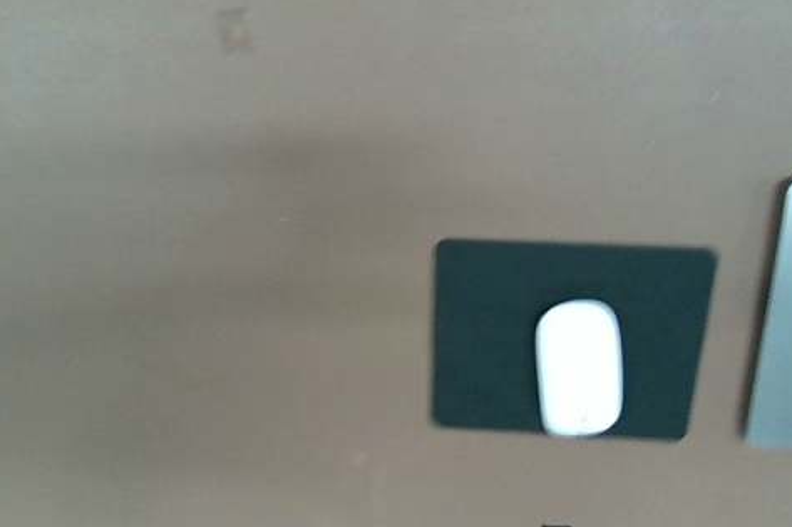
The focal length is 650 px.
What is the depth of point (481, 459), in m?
0.556
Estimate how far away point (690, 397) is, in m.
0.516
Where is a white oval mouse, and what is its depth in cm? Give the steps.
Location: (578, 333)
Endpoints: (538, 368), (622, 368)
Apparent size = 622 - 538 = 84 px
True size ≈ 6.3 cm
Distance from the camera = focal length × true size / apparent size = 650 × 6.3 / 84 = 48.8 cm
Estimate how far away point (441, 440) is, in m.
0.553
